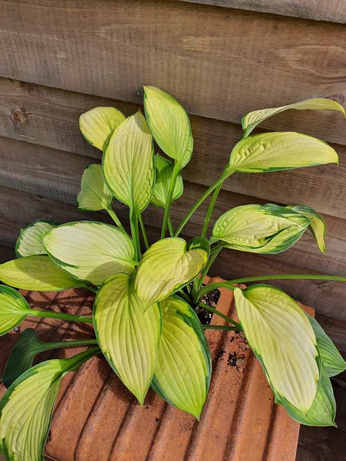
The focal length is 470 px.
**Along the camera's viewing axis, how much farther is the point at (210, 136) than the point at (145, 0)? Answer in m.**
0.098

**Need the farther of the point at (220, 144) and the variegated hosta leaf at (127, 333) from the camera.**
point at (220, 144)

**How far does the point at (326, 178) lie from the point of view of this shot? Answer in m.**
0.679

